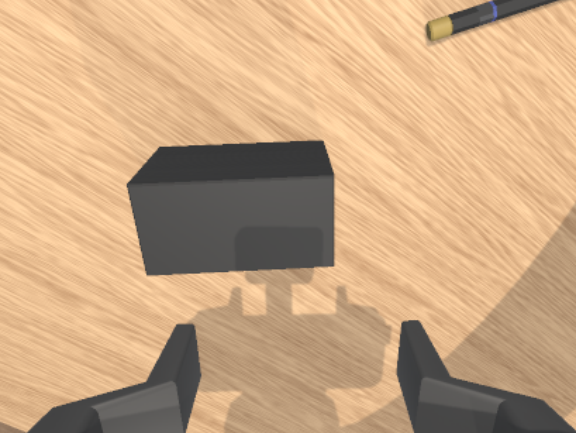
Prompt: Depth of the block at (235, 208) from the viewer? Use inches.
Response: ~8.3 in

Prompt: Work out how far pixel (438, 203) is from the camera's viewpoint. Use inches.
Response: ~11.0 in

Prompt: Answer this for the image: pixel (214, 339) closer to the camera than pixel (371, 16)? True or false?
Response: False

